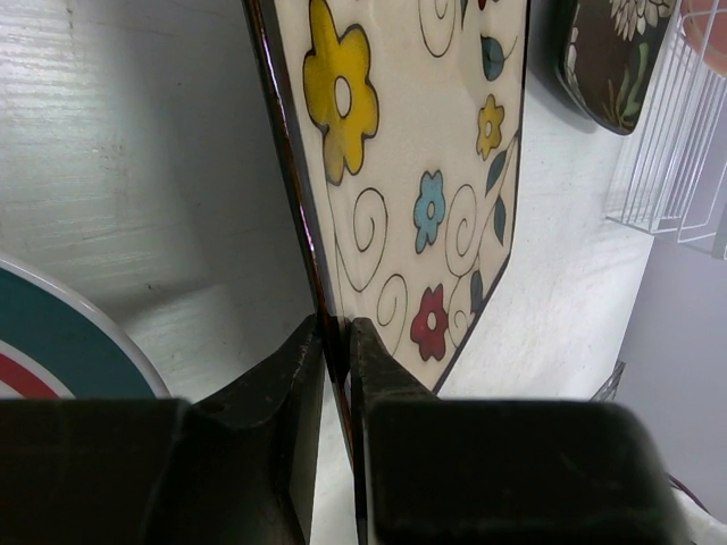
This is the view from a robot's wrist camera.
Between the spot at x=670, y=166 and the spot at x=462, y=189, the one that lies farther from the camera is the spot at x=670, y=166.
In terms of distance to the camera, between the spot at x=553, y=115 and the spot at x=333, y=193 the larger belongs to the spot at x=553, y=115.
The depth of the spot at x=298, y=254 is 18.9 cm.
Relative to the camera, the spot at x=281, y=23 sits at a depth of 9.6 cm.
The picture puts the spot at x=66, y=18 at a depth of 11.0 cm.
